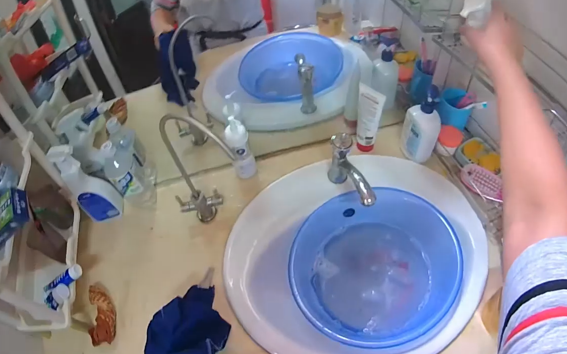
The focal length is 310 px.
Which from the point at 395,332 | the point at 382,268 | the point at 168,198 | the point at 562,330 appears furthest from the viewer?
the point at 168,198

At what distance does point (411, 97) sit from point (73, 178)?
83.0 cm

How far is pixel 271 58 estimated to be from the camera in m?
1.01

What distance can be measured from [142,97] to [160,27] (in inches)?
11.79

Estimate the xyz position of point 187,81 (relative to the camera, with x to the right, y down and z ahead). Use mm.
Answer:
(-309, -296, 920)

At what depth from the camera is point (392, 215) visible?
2.176ft

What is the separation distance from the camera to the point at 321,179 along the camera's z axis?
0.69m

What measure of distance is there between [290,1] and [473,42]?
133.0 cm

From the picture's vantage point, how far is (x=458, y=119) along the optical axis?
0.64m

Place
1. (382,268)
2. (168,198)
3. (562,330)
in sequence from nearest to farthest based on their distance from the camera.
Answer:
(562,330), (382,268), (168,198)

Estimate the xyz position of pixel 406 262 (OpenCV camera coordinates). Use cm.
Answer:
(26.3, 18.9, 62.1)

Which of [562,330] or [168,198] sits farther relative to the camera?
[168,198]

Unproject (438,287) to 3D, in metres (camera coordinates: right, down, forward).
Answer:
(0.318, 0.236, 0.564)

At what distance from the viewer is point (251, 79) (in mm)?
962

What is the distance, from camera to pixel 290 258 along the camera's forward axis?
0.59 meters

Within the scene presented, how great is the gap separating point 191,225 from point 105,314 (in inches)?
11.05

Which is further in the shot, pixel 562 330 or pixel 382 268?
pixel 382 268

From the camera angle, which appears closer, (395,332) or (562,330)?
(562,330)

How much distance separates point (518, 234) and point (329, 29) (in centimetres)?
100.5

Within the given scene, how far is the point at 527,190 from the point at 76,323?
836mm

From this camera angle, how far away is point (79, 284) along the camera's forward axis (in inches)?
22.59

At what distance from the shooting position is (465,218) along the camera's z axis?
1.886ft

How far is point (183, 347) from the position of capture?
0.37m
